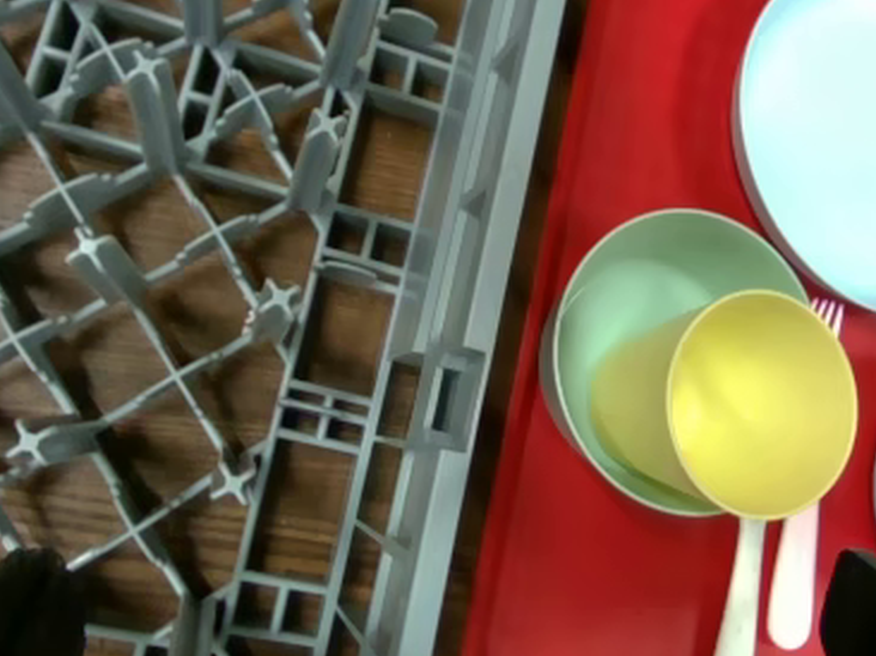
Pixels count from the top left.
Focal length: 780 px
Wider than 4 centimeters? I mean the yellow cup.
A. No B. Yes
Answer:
B
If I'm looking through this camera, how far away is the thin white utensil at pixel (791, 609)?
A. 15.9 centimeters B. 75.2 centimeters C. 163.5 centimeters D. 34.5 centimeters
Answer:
D
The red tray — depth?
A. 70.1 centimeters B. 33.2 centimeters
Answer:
B
